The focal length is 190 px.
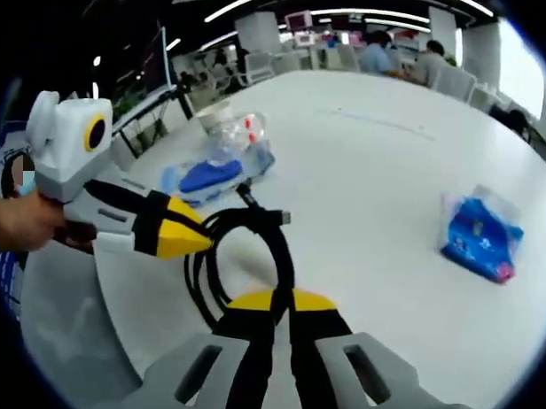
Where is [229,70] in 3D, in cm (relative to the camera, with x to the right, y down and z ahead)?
(-81.1, -242.6, 269.3)

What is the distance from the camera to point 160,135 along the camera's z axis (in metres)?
1.598

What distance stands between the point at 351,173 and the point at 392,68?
2.088 m

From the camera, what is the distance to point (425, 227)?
0.156 m

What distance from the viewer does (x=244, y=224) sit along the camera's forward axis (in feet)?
0.506

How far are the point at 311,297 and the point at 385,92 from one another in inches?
25.72

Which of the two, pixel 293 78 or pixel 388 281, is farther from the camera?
pixel 293 78

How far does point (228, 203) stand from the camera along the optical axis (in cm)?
24.5

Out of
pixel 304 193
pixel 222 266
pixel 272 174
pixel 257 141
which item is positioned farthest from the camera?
pixel 257 141

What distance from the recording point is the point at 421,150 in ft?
0.779

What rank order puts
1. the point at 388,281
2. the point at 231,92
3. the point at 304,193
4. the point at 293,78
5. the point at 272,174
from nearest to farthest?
the point at 388,281 → the point at 304,193 → the point at 272,174 → the point at 293,78 → the point at 231,92

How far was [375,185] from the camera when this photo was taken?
212 mm

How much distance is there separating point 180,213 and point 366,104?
48.3 cm

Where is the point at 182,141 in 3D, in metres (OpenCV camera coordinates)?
(-0.252, -0.176, 0.457)

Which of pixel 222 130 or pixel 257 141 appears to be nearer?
pixel 222 130

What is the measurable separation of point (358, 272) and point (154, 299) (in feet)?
0.733

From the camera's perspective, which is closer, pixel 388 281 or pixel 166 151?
pixel 388 281

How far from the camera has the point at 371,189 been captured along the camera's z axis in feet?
0.685

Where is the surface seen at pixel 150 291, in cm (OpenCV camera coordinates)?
(-15.1, 10.6, 17.5)

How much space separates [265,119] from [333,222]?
31.8 cm

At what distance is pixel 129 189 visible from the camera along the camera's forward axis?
0.135m

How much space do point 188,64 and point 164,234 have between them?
6105mm

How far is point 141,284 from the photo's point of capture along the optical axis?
0.601 ft
